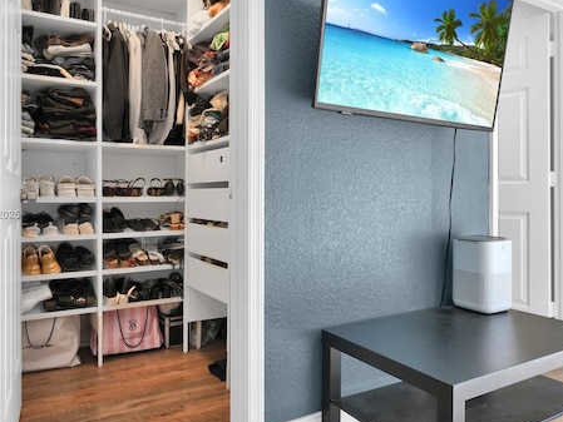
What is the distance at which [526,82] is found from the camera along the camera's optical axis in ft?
9.74

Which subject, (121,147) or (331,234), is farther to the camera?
(121,147)

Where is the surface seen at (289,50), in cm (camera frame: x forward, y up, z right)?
(171, 58, 3)

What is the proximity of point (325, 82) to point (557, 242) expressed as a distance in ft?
6.69

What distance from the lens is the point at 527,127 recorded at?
117 inches

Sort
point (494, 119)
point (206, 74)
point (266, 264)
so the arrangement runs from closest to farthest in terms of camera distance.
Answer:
point (266, 264), point (494, 119), point (206, 74)

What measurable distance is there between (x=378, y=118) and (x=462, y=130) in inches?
20.9

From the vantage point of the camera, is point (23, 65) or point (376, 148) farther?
point (23, 65)

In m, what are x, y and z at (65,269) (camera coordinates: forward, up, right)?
(2.60, -0.33, -1.22)

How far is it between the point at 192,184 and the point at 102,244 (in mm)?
633

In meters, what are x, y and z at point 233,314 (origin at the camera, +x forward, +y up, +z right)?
(1.69, -0.38, -0.17)

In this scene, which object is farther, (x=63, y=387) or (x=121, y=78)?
(x=121, y=78)

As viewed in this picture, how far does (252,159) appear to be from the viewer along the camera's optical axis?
161cm

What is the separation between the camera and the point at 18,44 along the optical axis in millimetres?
1833

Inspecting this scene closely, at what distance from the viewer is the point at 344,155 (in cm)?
184

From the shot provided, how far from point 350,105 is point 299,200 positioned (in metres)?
0.39

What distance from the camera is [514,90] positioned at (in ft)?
9.89

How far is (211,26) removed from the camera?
8.49 feet

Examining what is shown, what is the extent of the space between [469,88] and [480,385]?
49.2 inches

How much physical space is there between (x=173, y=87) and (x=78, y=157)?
76 cm

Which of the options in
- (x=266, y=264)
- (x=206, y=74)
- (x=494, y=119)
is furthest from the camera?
(x=206, y=74)

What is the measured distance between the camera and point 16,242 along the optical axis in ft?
5.92

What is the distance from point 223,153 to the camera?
92.0 inches
